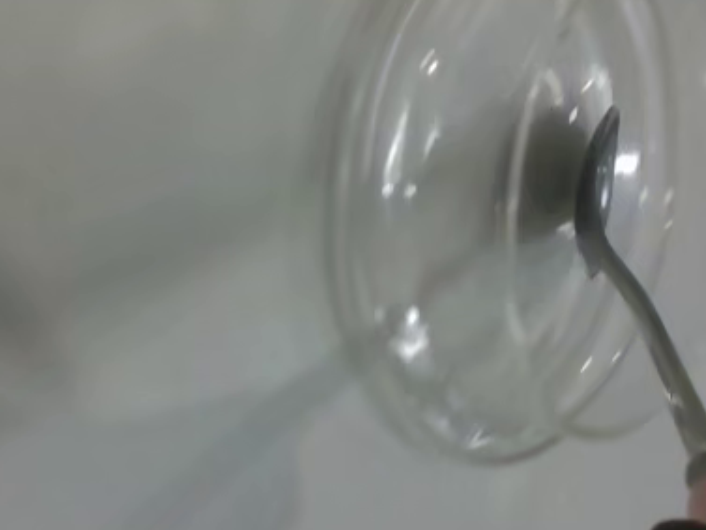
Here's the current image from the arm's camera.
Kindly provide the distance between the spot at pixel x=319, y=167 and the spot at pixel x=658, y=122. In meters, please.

roughly 0.100 m

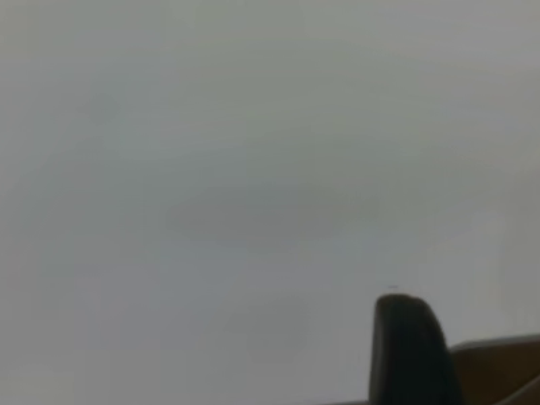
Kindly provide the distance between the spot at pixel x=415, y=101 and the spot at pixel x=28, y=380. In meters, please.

roughly 0.287 m

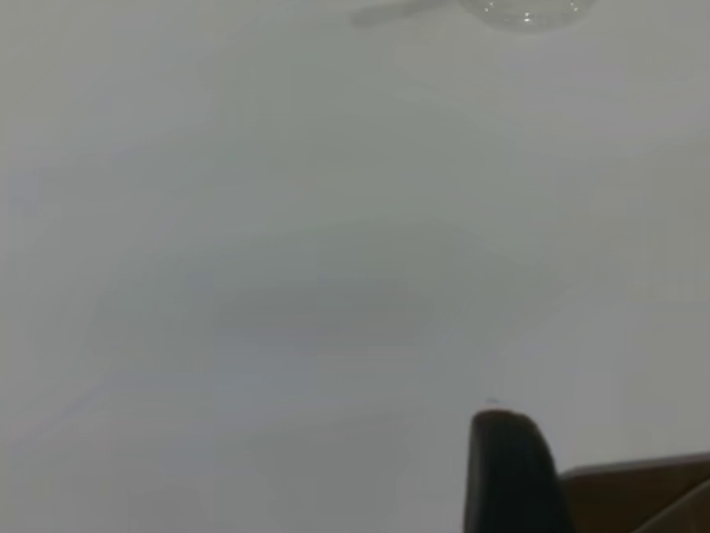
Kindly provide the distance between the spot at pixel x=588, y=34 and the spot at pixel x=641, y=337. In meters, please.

roughly 0.179 m

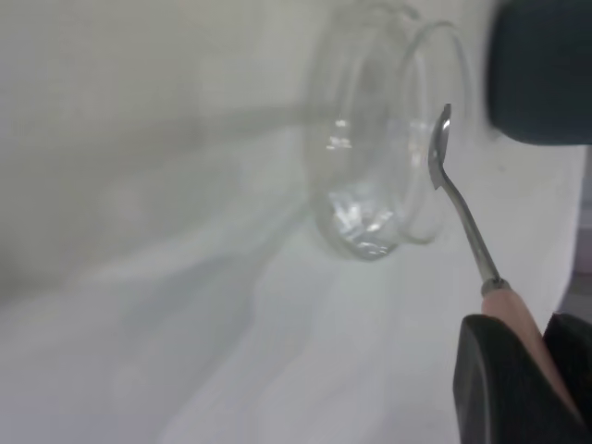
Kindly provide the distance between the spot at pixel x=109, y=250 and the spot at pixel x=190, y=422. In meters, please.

roughly 0.057 m

